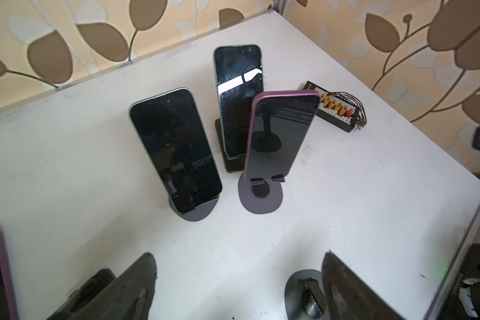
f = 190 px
Would the silver-edged phone at <175, 149> be too wide to fit between fingers spread 3.8 cm apart?
yes
From the camera's view, to reach the purple phone at <279, 135>, which way must the silver-edged phone at <175, 149> travel horizontally?
right
